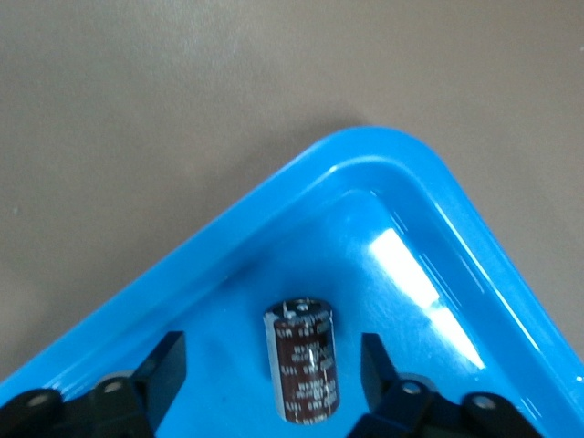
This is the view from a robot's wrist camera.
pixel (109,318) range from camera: 138 millimetres.
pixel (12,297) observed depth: 172 millimetres.
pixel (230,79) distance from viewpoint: 160 millimetres.
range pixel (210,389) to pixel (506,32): 218 millimetres.
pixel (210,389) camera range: 175 millimetres.
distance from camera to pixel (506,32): 157 millimetres.
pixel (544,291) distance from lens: 172 millimetres.
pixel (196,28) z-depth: 157 millimetres.
